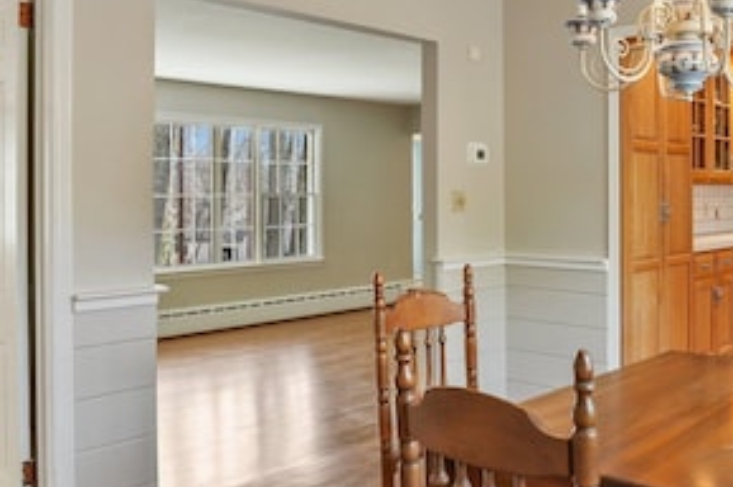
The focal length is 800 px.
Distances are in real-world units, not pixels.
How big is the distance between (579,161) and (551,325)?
93cm

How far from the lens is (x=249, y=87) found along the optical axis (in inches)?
321

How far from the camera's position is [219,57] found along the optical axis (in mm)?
6503

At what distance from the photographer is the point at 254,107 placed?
8315mm

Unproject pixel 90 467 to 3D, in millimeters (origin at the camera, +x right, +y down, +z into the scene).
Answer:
(-943, 787, 3155)

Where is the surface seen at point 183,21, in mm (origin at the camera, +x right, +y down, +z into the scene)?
(-1105, -1412, 5277)

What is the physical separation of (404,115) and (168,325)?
3595 mm

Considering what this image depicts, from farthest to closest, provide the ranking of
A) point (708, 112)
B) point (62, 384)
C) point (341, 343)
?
point (341, 343)
point (708, 112)
point (62, 384)

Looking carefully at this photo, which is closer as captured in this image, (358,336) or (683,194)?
(683,194)

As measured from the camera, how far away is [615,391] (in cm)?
209

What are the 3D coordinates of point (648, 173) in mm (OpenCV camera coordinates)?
(1569, -388, 4218)

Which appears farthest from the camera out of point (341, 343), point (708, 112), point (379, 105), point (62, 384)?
point (379, 105)

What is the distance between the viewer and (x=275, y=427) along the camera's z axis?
4653 millimetres

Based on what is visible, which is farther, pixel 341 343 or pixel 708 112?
pixel 341 343

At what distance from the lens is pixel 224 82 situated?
787 centimetres

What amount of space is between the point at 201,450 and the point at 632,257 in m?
2.42

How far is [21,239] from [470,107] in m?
2.26

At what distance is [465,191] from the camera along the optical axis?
4.34 meters

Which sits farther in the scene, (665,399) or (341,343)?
(341,343)

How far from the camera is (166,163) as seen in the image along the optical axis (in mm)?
7840

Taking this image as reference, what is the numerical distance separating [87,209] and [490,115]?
7.29 feet

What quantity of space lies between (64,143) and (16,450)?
1.12 metres

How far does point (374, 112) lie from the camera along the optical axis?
30.2 ft
